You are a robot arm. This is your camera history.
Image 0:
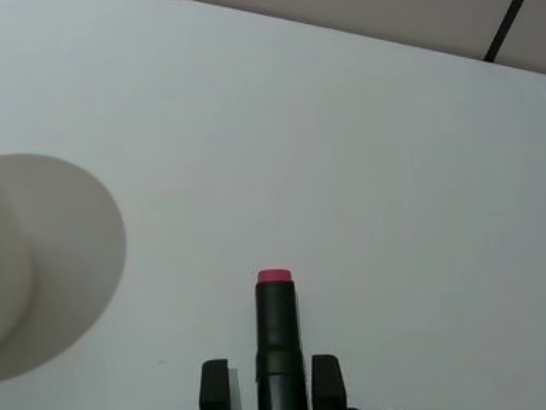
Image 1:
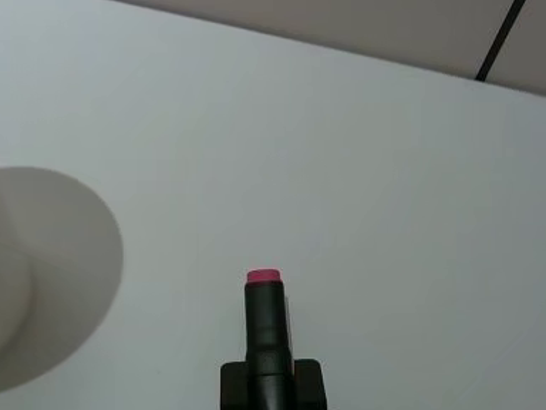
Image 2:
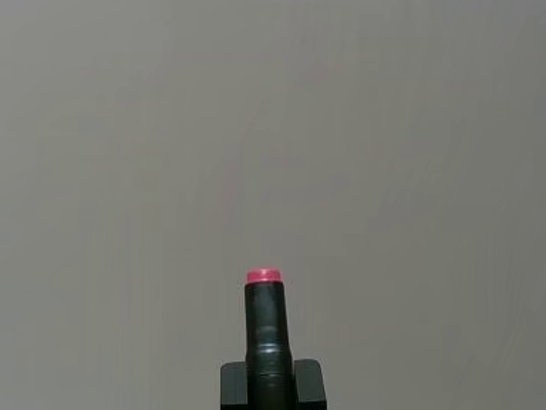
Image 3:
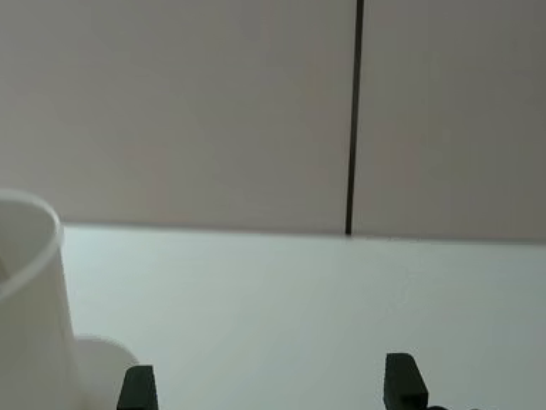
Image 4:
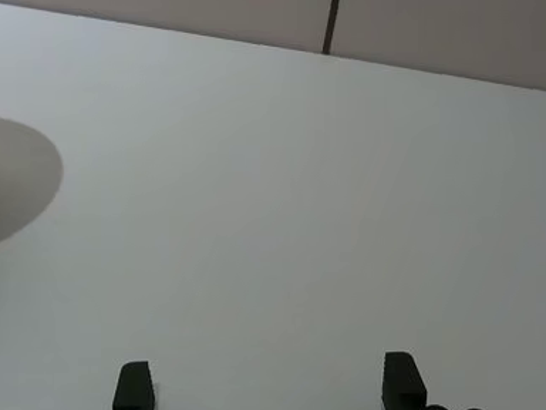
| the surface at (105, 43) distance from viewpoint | 0.35 metres. |
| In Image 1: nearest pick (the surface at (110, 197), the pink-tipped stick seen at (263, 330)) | The pink-tipped stick seen at (263, 330). |
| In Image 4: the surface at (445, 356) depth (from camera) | 0.23 metres. |
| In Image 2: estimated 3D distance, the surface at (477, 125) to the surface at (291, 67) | 0.08 metres. |
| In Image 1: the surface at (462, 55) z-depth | 0.27 metres. |
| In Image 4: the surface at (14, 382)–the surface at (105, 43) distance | 0.22 metres. |
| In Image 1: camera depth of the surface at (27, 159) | 0.25 metres. |
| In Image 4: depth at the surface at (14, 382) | 0.20 metres. |
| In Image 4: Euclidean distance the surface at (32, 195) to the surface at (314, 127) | 0.15 metres. |
